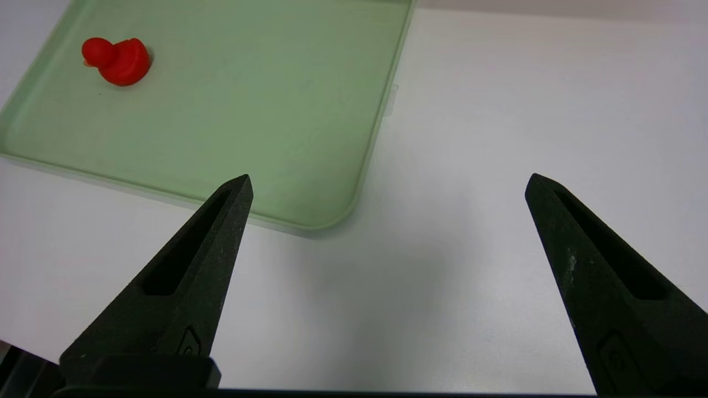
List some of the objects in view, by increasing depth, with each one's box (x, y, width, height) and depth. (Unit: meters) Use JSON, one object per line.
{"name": "green plastic tray", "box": [0, 0, 415, 229], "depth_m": 0.311}
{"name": "red rubber duck", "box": [82, 38, 68, 48], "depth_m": 0.335}

